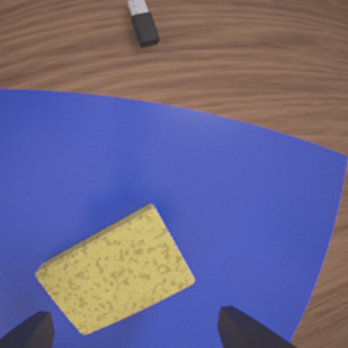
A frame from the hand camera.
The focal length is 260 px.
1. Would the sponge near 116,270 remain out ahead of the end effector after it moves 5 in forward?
No
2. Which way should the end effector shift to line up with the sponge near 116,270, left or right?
That's left.
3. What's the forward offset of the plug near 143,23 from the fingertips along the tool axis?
About 7.2 cm, forward only.
